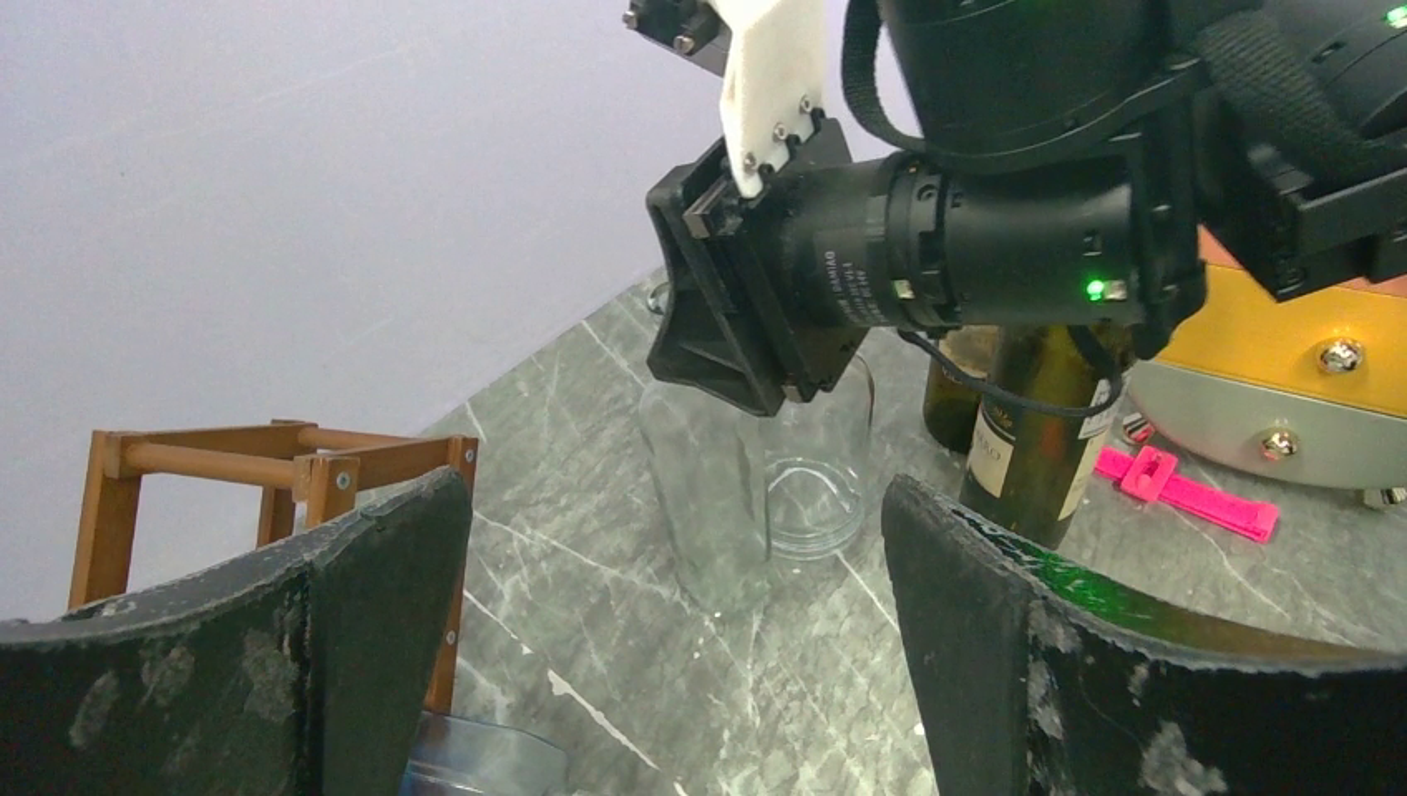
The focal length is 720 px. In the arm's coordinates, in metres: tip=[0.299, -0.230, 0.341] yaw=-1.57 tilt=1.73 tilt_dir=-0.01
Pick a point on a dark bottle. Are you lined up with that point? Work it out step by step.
Dark bottle: pixel (1032, 455)
Spot straight below the gripper: below the picture
Offset right in the picture ≈ 0.180 m
Offset up in the picture ≈ 0.196 m
Picture right, in the arm's axes = (cos(yaw), sin(yaw)) = (cos(-1.57), sin(-1.57)) = (0.001, -1.000)
Picture up, in the arm's axes = (-sin(yaw), cos(yaw)) = (1.000, 0.001)
Move = offset right × picture right + offset up × picture up = 0.180 × (0.001, -1.000) + 0.196 × (1.000, 0.001) = (0.196, -0.180) m
Target = tip + move = (0.299, -0.230) + (0.196, -0.180) = (0.495, -0.410) m
Length of the move = √(0.196² + (-0.180)²) = 0.266 m
Lined up (within 0.02 m)? 0.266 ≥ 0.02, so no
